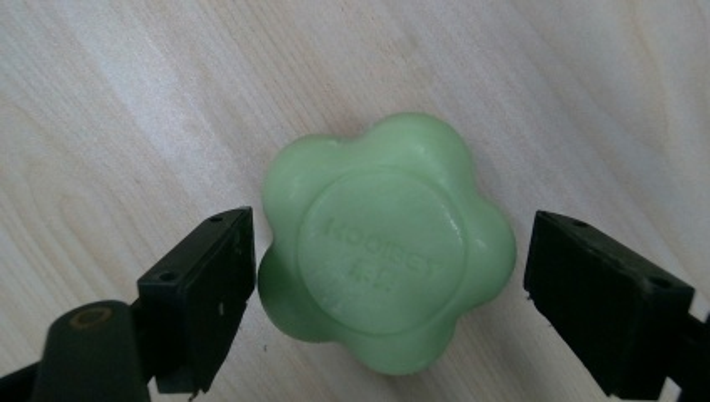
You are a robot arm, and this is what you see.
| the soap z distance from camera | 81 mm |
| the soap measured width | 57 mm |
